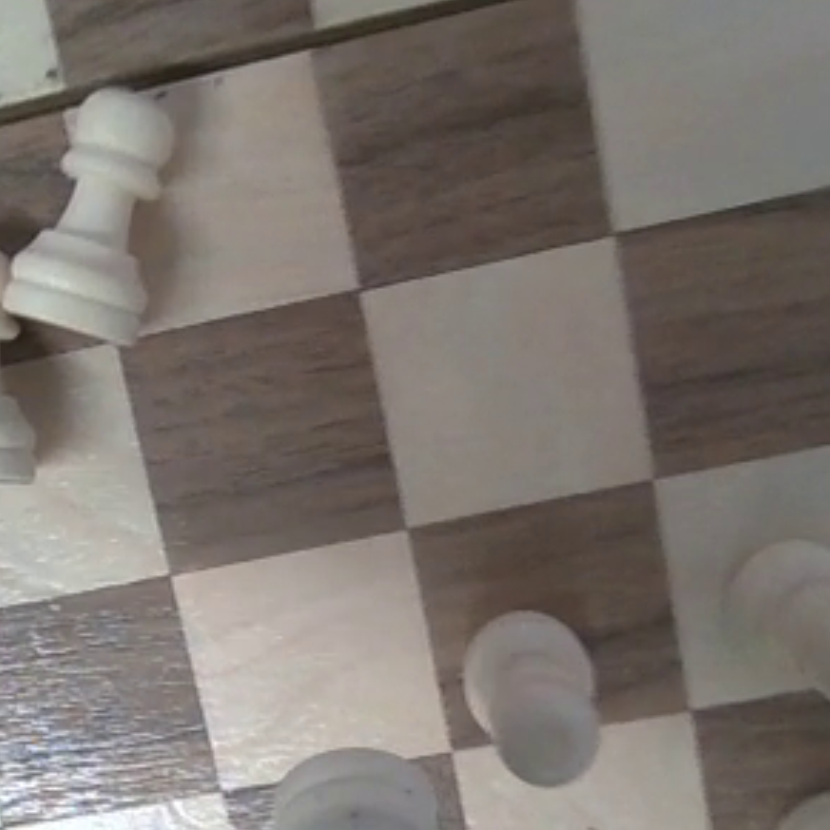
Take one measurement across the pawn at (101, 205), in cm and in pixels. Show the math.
Actual size: about 2.7 cm
Edges: (67, 327), (132, 96)
Size in pixels = sqrt((132 - 67)^2 + (327 - 96)^2) = 240 px
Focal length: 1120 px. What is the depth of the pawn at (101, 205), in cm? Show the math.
Depth = focal length * actual size / size in pixels = 1120 * 2.7 / 240 = 12.6 cm
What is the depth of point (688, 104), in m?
0.128
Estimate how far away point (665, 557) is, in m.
0.137
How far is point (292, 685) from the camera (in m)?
0.144
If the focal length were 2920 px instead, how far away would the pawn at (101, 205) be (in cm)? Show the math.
Depth = focal length * actual size / size in pixels = 2920 * 2.7 / 240 = 32.9 cm
